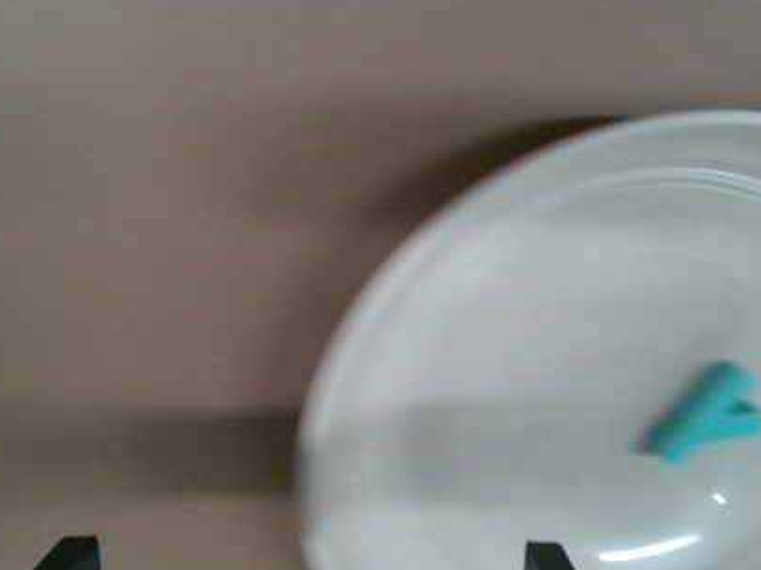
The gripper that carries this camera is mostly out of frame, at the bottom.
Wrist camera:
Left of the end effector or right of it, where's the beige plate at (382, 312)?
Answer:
right
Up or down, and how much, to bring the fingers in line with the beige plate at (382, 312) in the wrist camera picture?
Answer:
up: 5.3cm
